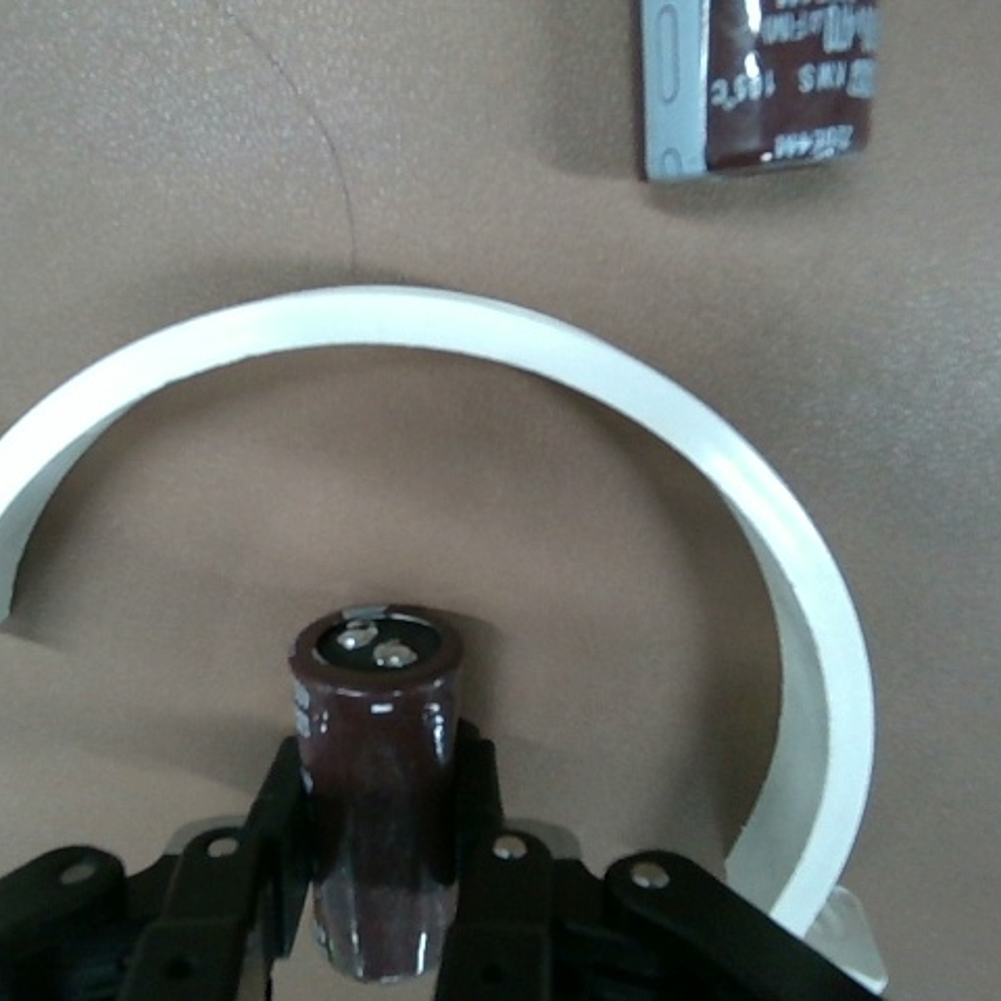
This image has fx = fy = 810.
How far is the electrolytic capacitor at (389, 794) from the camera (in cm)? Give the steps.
Real size ≈ 2.6 cm
Opposite edges: (305, 794), (455, 794)
Size in the image = 455 - 305 = 150 px
Depth = focal length × real size / size in the image = 810 × 2.6 / 150 = 14.0 cm
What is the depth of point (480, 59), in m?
0.12
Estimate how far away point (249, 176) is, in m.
0.13
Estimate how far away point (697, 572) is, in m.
0.14
